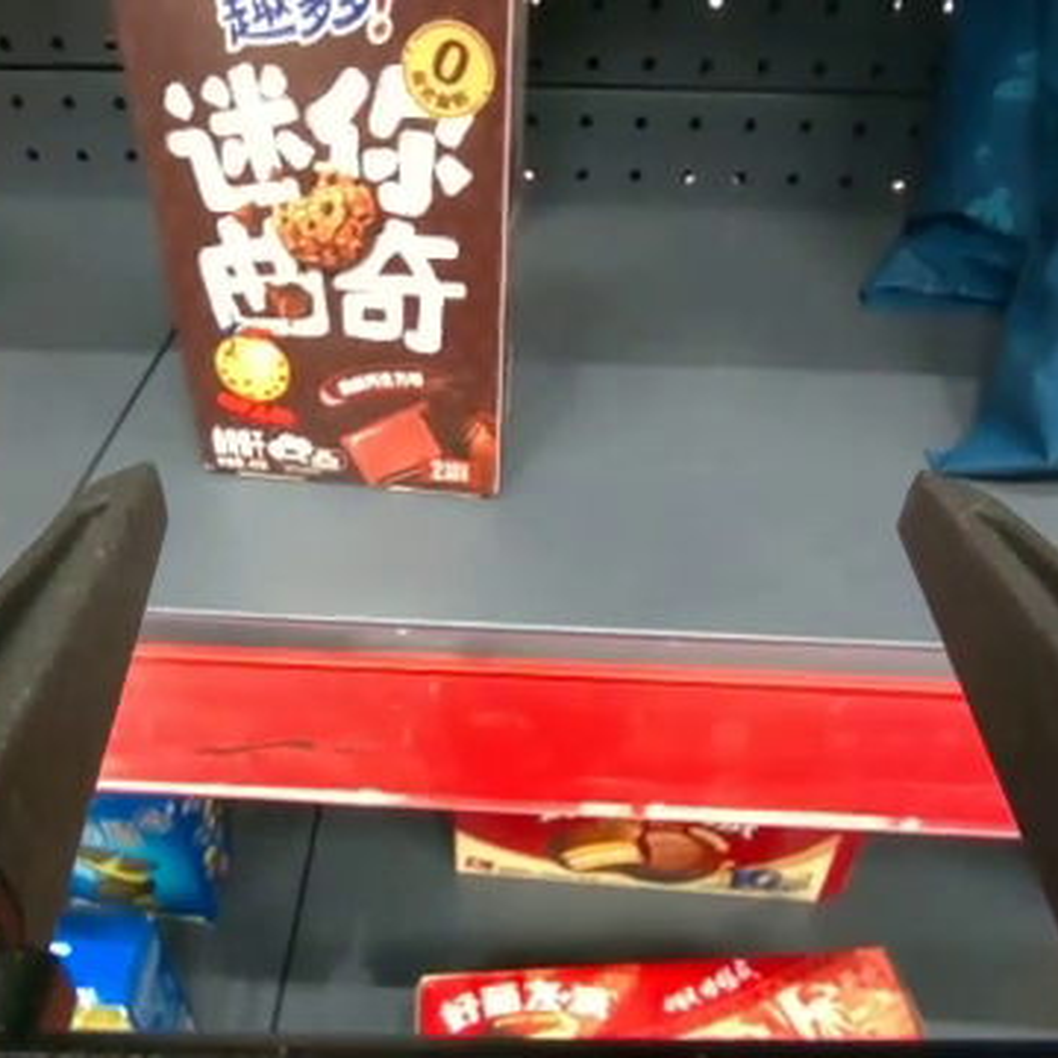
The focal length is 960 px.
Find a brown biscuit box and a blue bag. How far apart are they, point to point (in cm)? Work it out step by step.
Brown biscuit box: pixel (330, 113), depth ≈ 23.7 cm
Blue bag: pixel (950, 265), depth ≈ 39.1 cm
Offset in the image plane ≈ 23.3 cm
Depth offset = 39.1 - 23.7 = 15.4 cm
Total distance = √(offset in the image plane² + depth offset²) = √(23.3² + 15.4²) = 27.9 cm
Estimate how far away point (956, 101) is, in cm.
38.5
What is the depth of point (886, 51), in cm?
45.0
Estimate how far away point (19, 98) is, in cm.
46.9
